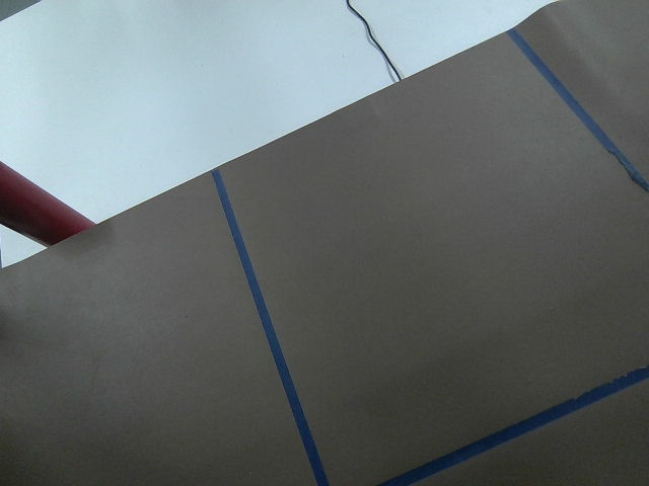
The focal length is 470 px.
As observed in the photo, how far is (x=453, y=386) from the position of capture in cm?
43.5

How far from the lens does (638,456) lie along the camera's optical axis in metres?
0.384

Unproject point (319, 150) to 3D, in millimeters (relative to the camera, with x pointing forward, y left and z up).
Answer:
(568, 6, 115)

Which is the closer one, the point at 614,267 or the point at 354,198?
the point at 614,267

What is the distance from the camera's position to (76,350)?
53.1 cm

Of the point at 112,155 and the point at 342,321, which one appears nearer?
the point at 342,321

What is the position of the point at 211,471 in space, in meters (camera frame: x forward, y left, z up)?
(0.450, 0.109, -0.216)

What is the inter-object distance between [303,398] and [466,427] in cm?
15.3

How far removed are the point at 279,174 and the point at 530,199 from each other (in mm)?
281

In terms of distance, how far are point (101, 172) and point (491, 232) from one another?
0.624 m

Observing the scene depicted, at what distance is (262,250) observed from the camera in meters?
0.531

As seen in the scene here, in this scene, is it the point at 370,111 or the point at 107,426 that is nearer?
the point at 107,426

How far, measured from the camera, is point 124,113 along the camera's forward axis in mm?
817

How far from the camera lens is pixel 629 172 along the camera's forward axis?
477mm

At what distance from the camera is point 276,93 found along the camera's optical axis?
2.483 ft

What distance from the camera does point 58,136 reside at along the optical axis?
0.831 m

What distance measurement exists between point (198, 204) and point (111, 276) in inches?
5.27

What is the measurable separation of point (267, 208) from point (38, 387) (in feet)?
1.064

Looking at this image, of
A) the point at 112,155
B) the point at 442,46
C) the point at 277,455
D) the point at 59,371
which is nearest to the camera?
the point at 277,455

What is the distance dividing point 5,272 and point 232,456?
38.5cm

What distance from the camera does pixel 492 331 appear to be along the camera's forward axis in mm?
446

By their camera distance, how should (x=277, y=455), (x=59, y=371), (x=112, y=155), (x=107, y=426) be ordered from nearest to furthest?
(x=277, y=455)
(x=107, y=426)
(x=59, y=371)
(x=112, y=155)

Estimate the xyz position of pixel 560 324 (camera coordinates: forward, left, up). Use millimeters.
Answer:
(436, -218, -73)
